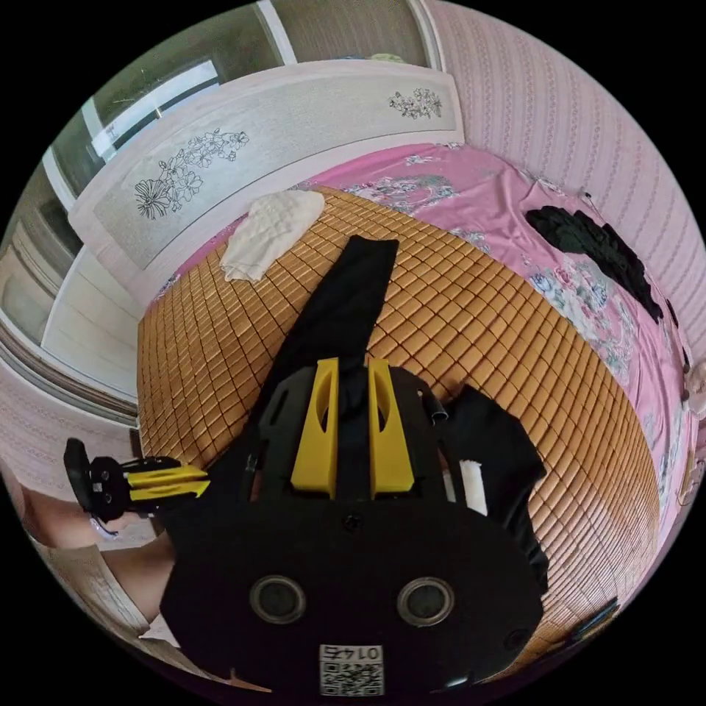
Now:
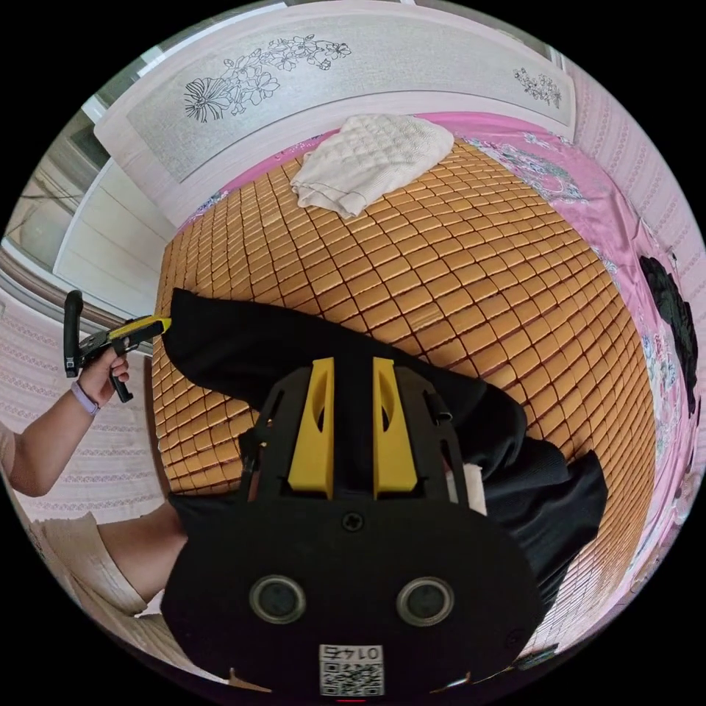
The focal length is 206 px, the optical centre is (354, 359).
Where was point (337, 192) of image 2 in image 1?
[246, 266]
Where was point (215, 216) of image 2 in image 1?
[173, 295]
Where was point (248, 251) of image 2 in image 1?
[197, 318]
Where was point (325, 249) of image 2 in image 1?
[243, 309]
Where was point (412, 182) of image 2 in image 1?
[296, 243]
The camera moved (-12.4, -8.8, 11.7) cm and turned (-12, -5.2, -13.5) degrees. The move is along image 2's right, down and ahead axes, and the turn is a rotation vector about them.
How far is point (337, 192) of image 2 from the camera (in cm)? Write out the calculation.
In image 1: (246, 266)
Lens distortion: too large to triangulate
Depth ≈ 26.2 cm
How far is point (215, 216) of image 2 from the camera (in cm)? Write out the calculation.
In image 1: (173, 295)
Lens distortion: too large to triangulate
Depth ≈ 36.2 cm
